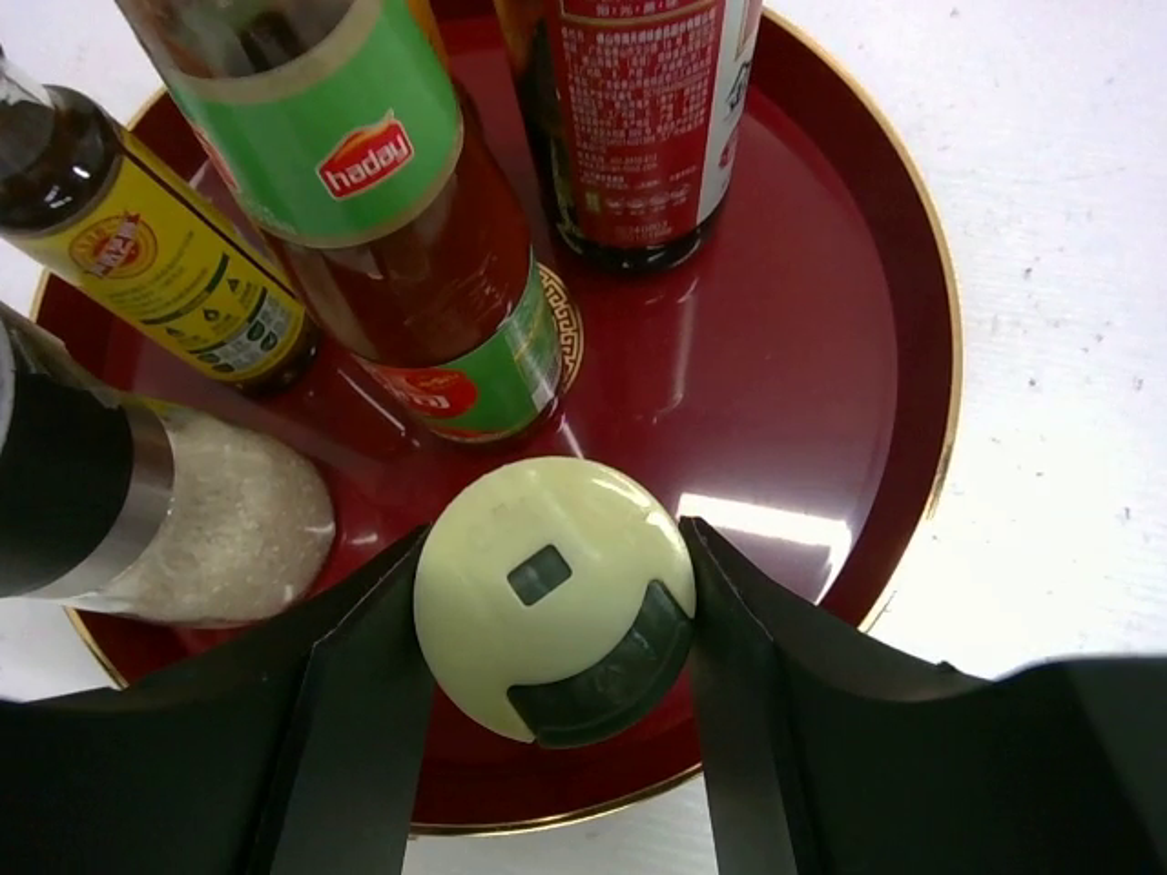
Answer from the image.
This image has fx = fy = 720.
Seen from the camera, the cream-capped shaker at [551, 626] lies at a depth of 12.0 cm.
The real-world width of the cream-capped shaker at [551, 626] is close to 4.7 cm.
